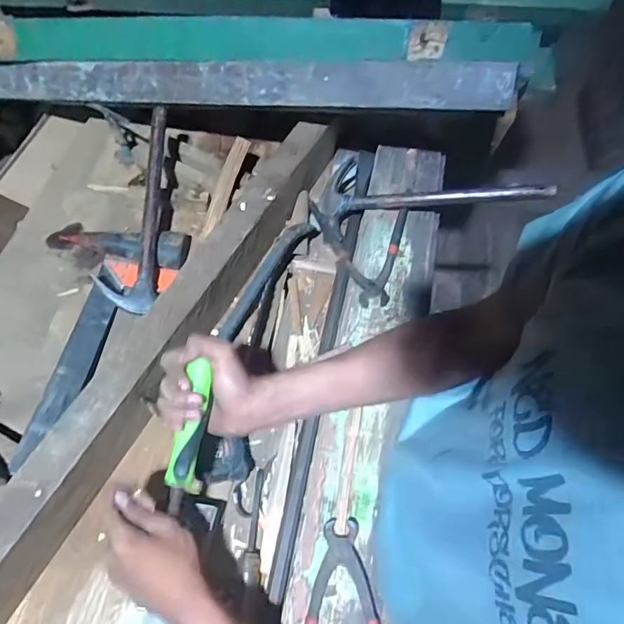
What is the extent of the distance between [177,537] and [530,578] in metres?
0.321

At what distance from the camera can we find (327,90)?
619mm

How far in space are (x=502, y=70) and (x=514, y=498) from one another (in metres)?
0.482

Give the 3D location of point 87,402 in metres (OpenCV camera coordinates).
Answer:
(-0.230, 0.093, 0.486)

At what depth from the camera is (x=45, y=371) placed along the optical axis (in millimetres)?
609

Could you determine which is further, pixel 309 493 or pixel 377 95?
pixel 377 95

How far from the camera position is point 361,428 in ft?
1.830

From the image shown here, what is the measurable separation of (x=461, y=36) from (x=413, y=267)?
0.302 meters

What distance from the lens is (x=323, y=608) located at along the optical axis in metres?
0.476

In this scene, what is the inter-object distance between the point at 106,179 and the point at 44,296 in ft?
0.713

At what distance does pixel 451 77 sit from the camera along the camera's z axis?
0.553 meters

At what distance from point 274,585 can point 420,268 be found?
1.426 ft

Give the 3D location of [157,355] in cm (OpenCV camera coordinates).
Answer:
(-16.8, 4.8, 51.4)

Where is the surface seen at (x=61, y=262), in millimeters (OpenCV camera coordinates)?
(-363, -72, 686)

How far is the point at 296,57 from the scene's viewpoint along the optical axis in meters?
0.705

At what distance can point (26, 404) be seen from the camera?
58.9 centimetres

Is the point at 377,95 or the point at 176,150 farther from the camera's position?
the point at 176,150

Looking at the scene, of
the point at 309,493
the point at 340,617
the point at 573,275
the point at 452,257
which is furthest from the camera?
the point at 452,257

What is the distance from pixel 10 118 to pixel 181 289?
901 millimetres

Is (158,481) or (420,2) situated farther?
(420,2)

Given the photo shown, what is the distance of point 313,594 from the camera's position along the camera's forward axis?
0.477m

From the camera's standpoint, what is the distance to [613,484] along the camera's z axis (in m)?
0.221

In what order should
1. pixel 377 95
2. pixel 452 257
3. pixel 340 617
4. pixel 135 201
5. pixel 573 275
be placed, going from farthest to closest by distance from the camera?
pixel 452 257
pixel 135 201
pixel 377 95
pixel 340 617
pixel 573 275
